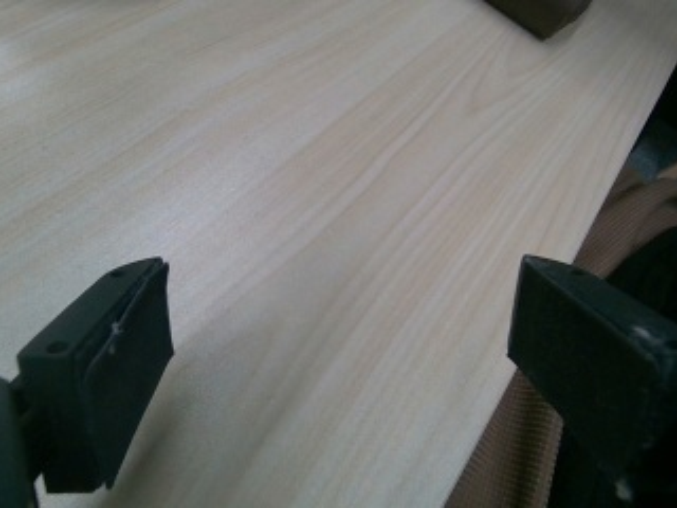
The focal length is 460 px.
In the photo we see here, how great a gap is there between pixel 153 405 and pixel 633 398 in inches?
4.14

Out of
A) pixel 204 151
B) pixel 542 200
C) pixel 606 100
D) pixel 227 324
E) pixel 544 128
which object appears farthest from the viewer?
pixel 606 100

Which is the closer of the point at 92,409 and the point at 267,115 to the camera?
the point at 92,409

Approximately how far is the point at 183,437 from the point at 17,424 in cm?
6.9

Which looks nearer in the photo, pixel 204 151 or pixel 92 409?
pixel 92 409

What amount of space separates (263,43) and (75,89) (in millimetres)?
77

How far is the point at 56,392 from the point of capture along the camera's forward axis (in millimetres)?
61

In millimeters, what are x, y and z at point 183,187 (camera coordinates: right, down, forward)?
(-52, -22, 148)

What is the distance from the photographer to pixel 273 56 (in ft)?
0.614

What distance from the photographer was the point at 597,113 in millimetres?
249

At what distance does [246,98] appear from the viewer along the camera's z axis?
17.3 centimetres

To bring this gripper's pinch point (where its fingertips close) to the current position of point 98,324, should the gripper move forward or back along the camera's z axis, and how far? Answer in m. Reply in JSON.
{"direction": "back", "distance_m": 0.046}

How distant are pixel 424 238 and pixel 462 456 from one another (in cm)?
7.4

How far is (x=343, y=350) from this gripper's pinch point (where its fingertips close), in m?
0.037

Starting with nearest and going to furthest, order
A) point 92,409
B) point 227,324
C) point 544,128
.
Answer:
point 92,409, point 227,324, point 544,128

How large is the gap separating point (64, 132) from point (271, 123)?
0.071 meters

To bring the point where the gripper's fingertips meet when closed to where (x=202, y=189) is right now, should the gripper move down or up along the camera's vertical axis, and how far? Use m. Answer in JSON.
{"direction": "up", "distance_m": 0.029}

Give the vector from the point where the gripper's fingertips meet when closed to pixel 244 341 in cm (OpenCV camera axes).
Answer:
(-2.7, 1.8, 2.0)

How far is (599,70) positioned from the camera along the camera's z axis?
26.8 cm

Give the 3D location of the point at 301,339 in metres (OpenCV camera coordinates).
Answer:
(-0.012, 0.026, 0.140)

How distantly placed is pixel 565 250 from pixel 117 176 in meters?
0.174

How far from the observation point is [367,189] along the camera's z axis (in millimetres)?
174

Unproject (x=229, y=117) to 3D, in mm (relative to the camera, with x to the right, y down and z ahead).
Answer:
(-40, -50, 166)

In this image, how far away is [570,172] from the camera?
22.0 centimetres

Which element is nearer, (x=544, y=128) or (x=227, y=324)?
(x=227, y=324)

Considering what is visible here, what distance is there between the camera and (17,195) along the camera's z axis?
0.127 metres

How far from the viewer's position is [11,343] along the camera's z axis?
4.38 inches
